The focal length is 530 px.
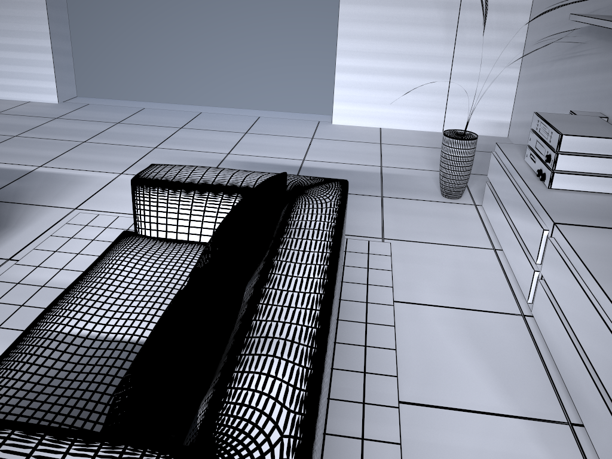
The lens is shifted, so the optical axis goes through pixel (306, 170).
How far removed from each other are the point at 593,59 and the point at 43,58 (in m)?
4.88

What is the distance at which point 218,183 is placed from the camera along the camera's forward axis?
2.13 metres

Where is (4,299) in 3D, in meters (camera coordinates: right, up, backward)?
(-1.29, -0.55, -2.25)

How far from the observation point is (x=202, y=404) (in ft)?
3.65

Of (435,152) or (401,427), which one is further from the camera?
(435,152)

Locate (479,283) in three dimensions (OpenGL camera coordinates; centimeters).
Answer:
(84, -54, -253)

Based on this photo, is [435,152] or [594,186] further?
[435,152]

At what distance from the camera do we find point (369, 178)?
12.5ft

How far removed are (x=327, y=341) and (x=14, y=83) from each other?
5.33 metres

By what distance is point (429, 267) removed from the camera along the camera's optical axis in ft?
8.71

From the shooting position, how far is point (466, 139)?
10.8 ft

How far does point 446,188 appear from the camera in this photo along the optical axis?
11.3ft

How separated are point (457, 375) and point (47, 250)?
2014 mm

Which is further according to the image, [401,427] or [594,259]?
[594,259]

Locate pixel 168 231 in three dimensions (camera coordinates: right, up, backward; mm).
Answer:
(-570, -252, -2188)

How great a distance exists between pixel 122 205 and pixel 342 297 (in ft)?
5.12

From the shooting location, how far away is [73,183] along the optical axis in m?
3.47

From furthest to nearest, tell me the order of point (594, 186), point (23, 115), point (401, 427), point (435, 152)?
point (23, 115) → point (435, 152) → point (594, 186) → point (401, 427)

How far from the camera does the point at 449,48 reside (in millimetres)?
4774

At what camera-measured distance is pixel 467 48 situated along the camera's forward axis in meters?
4.76

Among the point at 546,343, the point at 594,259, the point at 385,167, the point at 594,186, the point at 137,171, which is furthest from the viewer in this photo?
the point at 385,167

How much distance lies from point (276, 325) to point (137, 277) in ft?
2.72

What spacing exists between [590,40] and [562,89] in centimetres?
47
